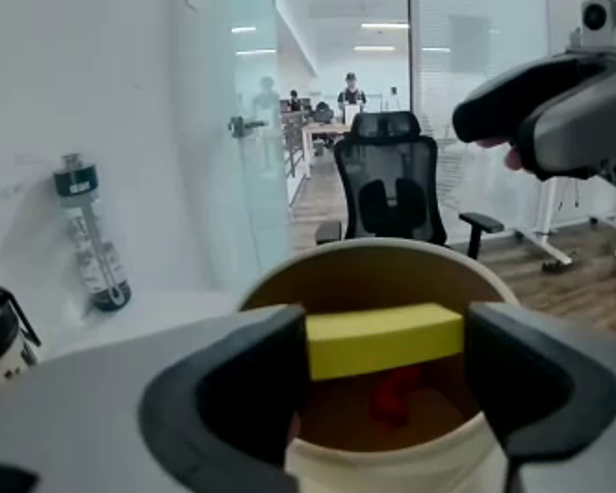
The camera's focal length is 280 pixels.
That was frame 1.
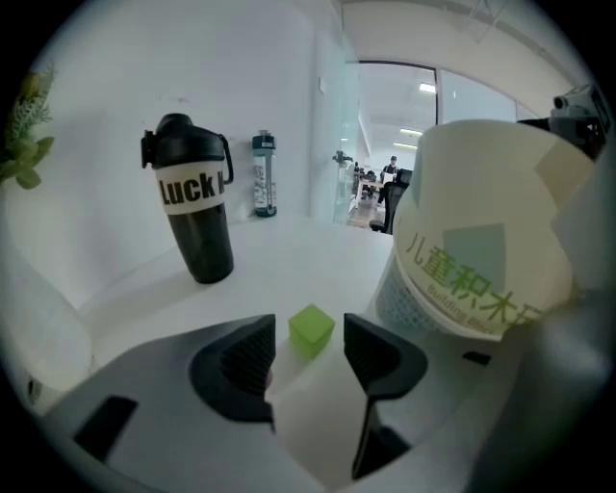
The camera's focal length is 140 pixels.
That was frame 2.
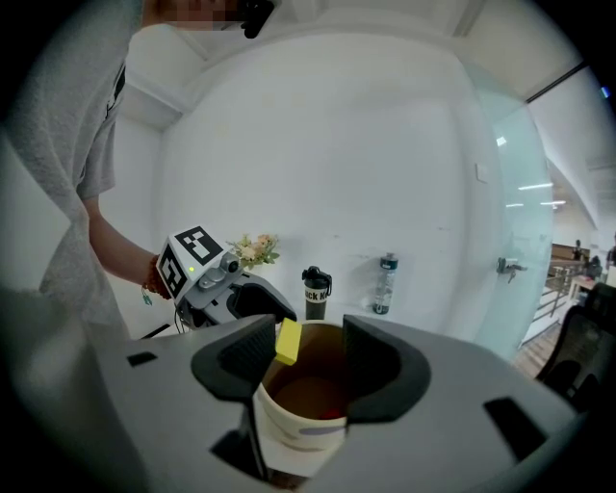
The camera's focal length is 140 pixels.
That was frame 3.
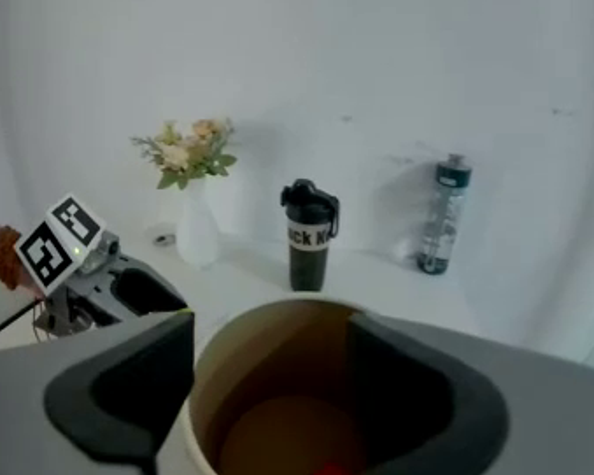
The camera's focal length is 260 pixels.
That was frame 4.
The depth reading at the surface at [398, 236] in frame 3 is 0.56 metres.
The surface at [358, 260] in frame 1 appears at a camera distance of 0.24 metres.
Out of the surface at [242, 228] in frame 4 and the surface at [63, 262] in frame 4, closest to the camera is the surface at [63, 262] in frame 4.
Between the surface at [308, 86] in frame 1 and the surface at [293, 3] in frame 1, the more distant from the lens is the surface at [308, 86] in frame 1.
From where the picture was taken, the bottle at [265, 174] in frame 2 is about 0.39 metres away.
